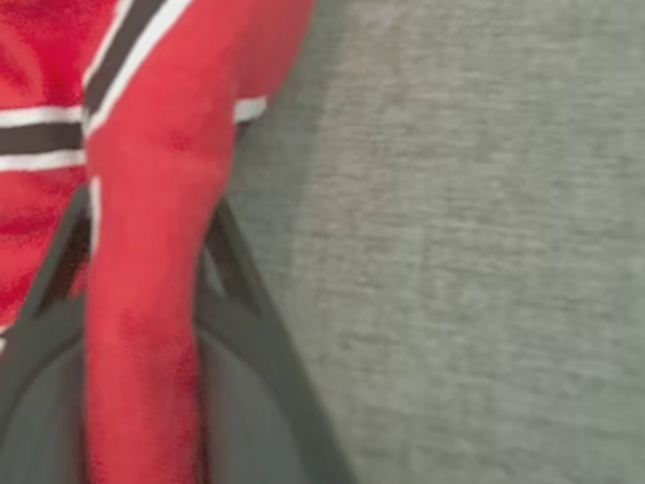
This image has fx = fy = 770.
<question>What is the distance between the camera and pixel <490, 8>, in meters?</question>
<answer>About 0.120 m.</answer>
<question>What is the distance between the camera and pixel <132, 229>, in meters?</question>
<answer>About 0.077 m.</answer>
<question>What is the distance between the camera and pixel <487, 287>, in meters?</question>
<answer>About 0.104 m.</answer>
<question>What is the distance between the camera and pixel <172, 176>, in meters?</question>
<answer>About 0.080 m.</answer>
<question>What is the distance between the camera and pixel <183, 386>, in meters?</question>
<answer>About 0.075 m.</answer>
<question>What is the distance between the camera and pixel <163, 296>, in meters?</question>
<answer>About 0.076 m.</answer>
